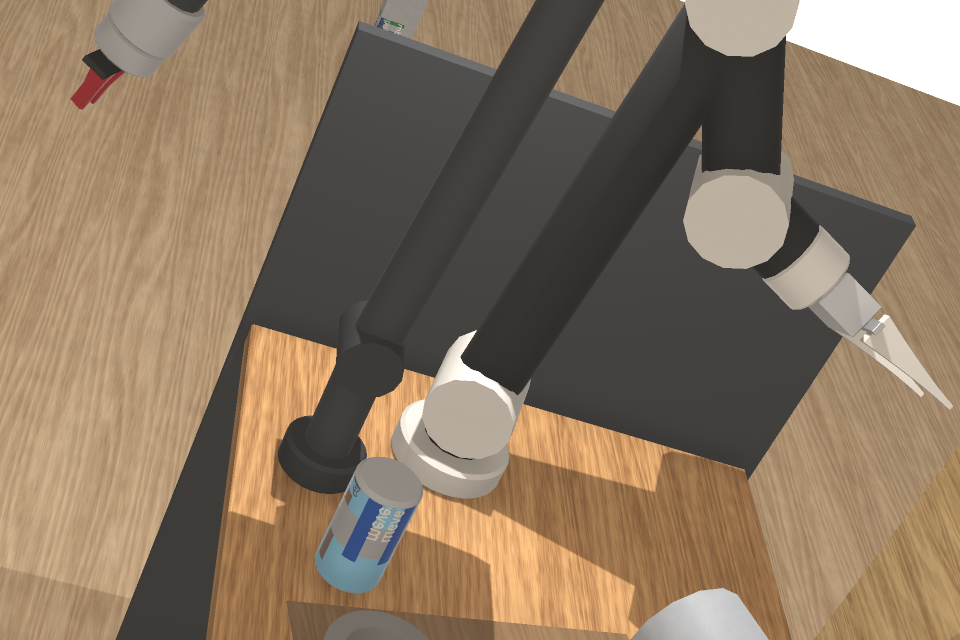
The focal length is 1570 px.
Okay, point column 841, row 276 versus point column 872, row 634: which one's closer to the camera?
Point column 841, row 276.
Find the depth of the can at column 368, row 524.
About 1.42 m.
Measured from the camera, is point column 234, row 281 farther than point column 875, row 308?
Yes.
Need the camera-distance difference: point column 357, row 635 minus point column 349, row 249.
About -0.31 m.
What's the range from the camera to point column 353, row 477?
About 1.43 m.
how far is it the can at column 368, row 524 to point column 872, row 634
About 1.49 m.
